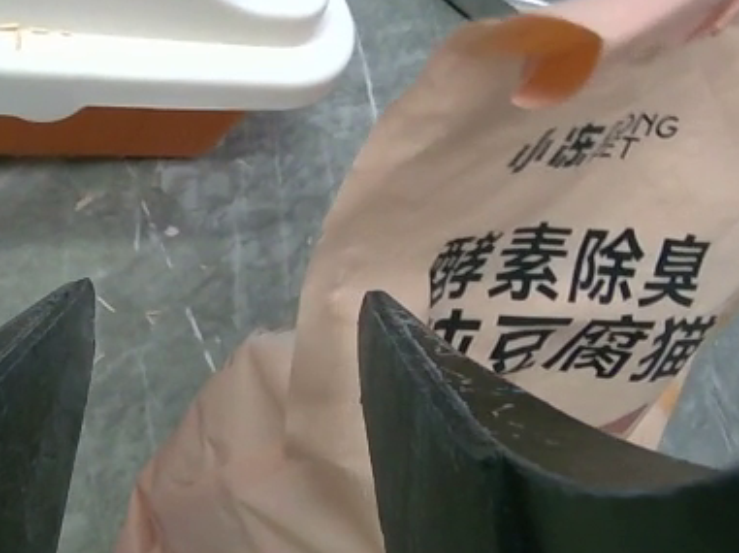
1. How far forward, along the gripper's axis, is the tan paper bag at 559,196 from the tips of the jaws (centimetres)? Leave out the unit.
5.1
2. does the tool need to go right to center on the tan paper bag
yes
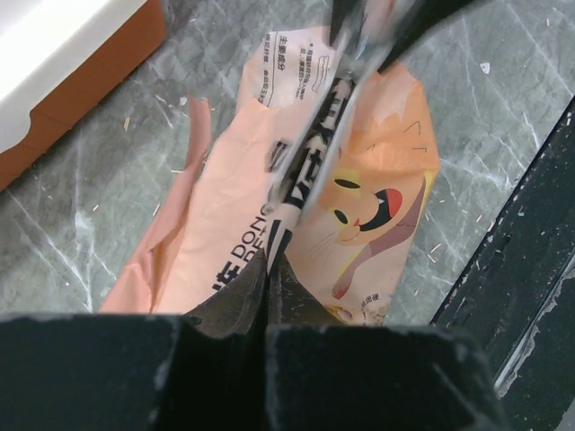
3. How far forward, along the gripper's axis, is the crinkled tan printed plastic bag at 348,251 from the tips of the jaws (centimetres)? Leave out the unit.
2.3
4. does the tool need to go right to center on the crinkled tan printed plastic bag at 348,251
yes
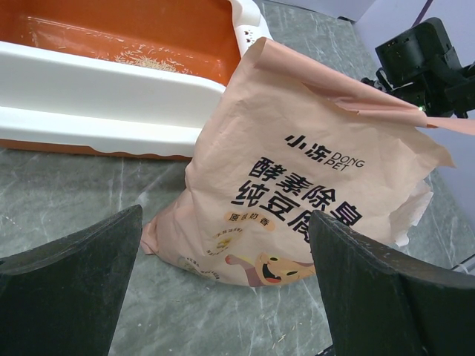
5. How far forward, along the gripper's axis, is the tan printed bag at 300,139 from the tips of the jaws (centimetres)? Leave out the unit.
6.0
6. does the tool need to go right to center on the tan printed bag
yes
